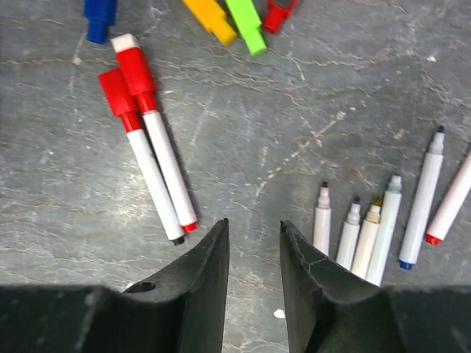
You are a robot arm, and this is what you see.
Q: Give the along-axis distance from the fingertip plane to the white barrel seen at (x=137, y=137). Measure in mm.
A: about 55 millimeters
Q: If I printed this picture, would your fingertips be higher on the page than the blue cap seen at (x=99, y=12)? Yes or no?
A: no
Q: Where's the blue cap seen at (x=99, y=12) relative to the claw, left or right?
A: left
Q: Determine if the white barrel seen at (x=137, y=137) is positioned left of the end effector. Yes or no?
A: yes
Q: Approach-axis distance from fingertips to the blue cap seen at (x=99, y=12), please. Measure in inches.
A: about 3.8 inches
